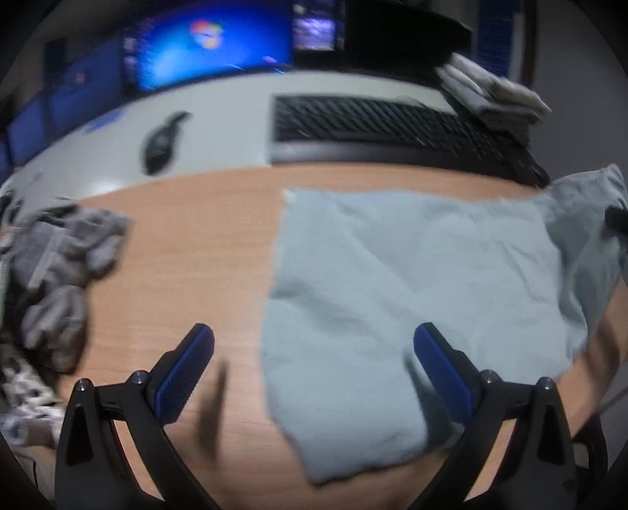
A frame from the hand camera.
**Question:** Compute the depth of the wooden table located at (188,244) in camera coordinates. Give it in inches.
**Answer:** 7.7

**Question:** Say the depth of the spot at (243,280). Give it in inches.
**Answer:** 6.7

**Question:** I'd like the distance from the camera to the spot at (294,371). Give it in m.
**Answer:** 0.121

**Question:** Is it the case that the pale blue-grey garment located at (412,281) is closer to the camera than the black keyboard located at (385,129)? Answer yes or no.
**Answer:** Yes.

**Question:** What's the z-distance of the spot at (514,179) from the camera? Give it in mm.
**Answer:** 324

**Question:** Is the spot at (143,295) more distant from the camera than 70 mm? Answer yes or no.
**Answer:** Yes.

